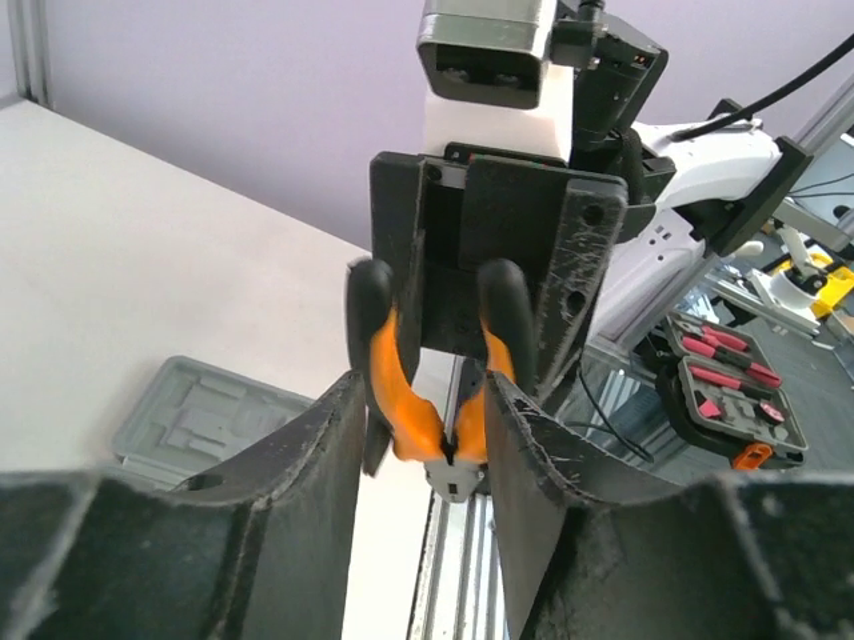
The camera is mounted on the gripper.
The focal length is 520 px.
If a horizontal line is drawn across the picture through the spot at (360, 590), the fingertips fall above it.
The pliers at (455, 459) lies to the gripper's right.
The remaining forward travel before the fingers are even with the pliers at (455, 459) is 1.2cm.
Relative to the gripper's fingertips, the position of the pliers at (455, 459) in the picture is lower.
